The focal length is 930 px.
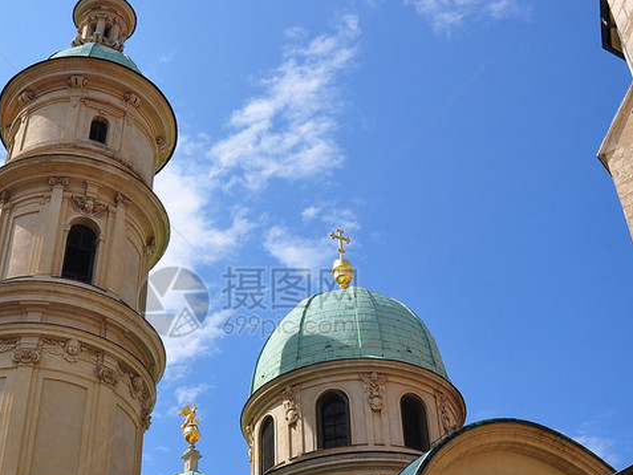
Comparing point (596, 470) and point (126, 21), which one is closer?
point (596, 470)

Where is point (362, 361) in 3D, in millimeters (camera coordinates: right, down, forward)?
(1446, 3886, 29126)

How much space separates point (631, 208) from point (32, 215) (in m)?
16.9

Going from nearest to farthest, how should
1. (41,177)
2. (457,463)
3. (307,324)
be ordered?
(457,463), (41,177), (307,324)

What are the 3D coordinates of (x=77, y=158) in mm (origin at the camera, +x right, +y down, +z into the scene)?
(-6537, -2165, 25285)

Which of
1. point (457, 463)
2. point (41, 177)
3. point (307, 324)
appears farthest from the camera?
point (307, 324)

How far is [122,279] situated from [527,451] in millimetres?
11324

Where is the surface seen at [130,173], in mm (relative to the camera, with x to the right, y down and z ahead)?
(-5321, -1843, 26530)

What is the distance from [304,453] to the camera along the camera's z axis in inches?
1105

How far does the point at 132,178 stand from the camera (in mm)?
26305

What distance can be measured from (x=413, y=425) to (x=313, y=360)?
12.4ft

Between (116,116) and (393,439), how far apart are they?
42.1 ft

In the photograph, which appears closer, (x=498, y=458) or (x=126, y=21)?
(x=498, y=458)

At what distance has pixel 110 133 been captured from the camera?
90.5ft

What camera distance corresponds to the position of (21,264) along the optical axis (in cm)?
2401

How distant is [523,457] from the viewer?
2247 cm

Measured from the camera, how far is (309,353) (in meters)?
30.3

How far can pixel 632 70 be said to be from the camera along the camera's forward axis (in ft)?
42.8

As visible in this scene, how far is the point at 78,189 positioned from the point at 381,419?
11288 millimetres

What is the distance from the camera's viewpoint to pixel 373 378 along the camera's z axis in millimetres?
28847

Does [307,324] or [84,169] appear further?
[307,324]

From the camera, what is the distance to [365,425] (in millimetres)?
27998

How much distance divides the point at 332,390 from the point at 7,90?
13.8 metres
